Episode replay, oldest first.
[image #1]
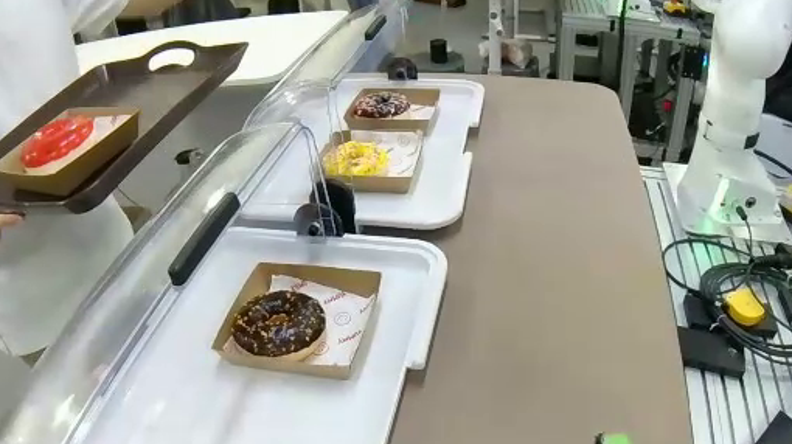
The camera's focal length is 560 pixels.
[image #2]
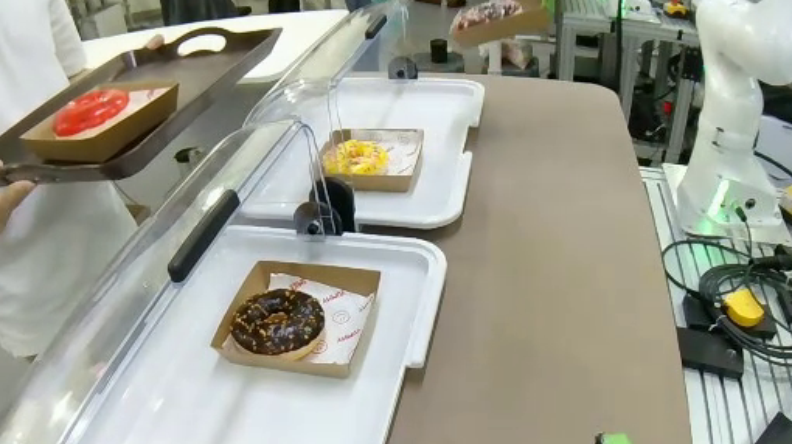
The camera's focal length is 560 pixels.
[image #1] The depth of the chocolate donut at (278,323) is 539 mm.
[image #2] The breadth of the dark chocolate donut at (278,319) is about 93 mm.
